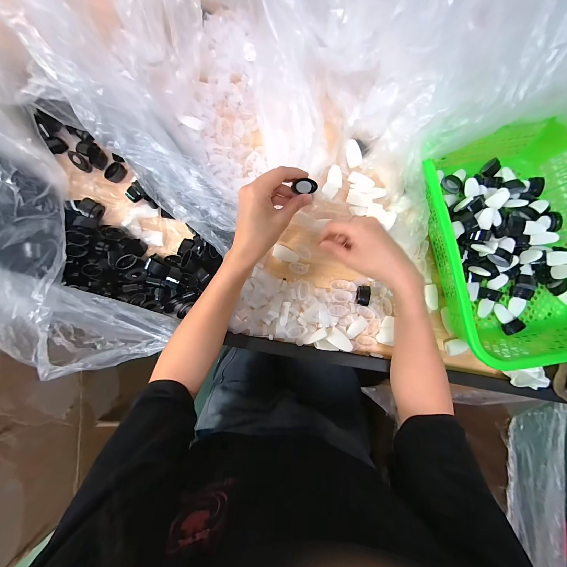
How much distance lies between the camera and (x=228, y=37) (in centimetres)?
42.3

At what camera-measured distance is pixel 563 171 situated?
401 mm

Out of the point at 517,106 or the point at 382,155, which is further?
the point at 382,155

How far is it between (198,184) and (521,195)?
561mm

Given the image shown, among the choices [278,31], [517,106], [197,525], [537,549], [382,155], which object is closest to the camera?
[197,525]

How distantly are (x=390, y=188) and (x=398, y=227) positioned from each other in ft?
0.216

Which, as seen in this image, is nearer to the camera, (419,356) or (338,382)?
(419,356)

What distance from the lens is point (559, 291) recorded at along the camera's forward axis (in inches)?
15.67

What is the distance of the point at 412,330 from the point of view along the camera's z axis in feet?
1.003

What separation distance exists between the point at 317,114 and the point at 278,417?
0.477m

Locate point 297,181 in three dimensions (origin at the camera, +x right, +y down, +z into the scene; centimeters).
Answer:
(1.8, -13.7, 32.1)

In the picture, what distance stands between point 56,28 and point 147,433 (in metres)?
0.449

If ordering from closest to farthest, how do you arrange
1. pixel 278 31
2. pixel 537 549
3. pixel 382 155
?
pixel 278 31 < pixel 382 155 < pixel 537 549

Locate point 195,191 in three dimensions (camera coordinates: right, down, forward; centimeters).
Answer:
(-13.3, -13.9, 36.0)

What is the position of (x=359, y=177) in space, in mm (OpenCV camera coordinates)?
(132, -185, 417)

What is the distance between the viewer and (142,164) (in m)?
0.345

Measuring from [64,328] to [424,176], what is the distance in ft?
1.990

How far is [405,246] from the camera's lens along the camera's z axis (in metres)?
0.421

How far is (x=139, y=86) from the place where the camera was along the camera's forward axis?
0.310 meters

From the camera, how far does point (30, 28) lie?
0.247 metres

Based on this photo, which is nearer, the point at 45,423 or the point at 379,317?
the point at 379,317

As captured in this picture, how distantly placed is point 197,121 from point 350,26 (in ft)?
0.877

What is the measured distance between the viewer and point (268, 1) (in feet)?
0.956
